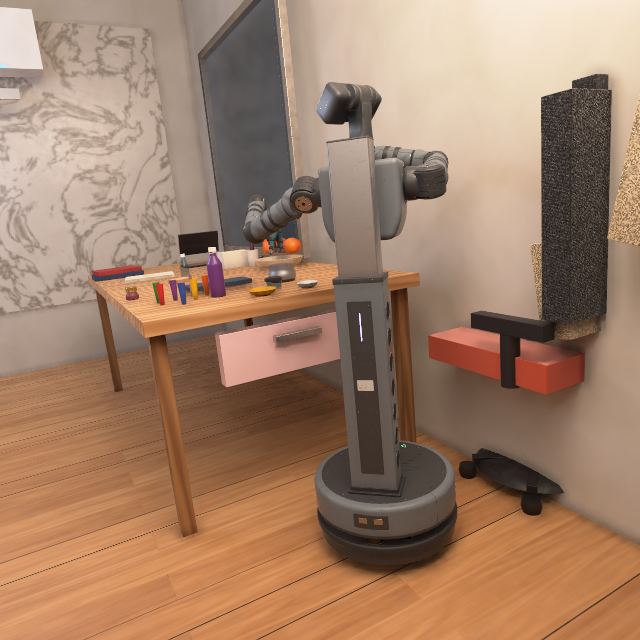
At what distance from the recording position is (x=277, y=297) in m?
1.739

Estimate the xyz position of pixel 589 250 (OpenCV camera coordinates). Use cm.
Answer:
(72.9, -18.8, 138.3)

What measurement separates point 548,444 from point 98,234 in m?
3.726

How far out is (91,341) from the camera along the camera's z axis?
428.8 cm

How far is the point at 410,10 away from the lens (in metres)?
1.926

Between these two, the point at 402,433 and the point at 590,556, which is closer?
the point at 590,556

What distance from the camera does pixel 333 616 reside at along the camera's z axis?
4.425 ft

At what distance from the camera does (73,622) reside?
1416mm

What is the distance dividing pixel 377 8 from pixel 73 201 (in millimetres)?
2960

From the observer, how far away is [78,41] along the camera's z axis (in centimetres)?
391.5

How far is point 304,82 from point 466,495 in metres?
2.174

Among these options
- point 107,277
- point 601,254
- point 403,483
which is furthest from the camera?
point 107,277

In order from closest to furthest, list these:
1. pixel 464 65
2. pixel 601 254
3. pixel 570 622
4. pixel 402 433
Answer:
1. pixel 570 622
2. pixel 601 254
3. pixel 464 65
4. pixel 402 433

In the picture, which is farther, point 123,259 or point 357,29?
point 123,259

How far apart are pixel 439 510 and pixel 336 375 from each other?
1574mm

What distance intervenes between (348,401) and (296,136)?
166.1cm

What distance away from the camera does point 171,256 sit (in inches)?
176.09

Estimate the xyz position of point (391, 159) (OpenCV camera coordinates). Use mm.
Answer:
(193, -433, 1381)

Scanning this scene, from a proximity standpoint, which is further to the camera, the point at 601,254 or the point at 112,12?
the point at 112,12

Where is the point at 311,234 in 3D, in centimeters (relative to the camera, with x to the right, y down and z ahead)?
(-4.9, -49.6, 296.4)

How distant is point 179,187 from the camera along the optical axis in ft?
14.593

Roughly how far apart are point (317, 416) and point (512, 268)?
1.331 m

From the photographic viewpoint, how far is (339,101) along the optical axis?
4.607 feet
